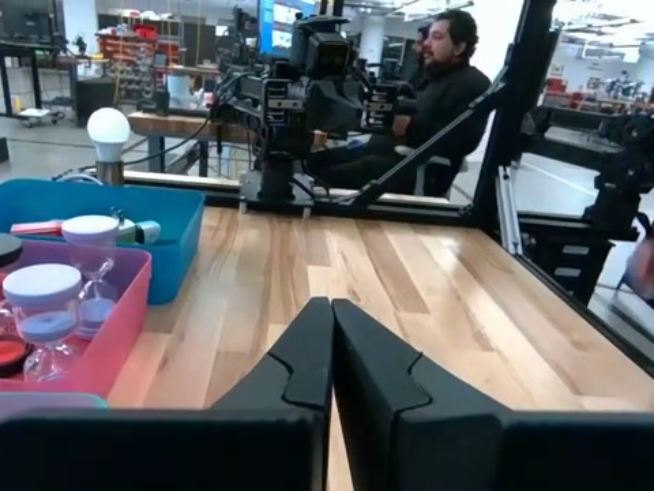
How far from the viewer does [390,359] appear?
2.91 inches

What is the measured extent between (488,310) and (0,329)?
416 millimetres

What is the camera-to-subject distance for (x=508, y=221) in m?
0.650

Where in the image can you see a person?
[450, 82]

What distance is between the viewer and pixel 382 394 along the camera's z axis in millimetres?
65

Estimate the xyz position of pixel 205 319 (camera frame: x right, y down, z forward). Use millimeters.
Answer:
(-105, 64, 371)

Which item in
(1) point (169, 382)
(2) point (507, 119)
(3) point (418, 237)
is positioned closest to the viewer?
(1) point (169, 382)

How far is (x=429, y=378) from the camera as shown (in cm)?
6.8

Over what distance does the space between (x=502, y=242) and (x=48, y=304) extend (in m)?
0.543

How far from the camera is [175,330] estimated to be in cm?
35.2

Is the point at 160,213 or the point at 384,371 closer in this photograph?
the point at 384,371

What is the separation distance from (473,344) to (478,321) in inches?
1.62

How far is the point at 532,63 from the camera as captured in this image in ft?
2.239

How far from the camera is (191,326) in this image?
1.184ft

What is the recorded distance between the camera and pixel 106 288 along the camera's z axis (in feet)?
1.205

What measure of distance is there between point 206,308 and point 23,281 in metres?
0.151

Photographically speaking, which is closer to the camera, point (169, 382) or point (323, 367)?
point (323, 367)

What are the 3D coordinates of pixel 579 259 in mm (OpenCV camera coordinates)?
(449, 26, 824)
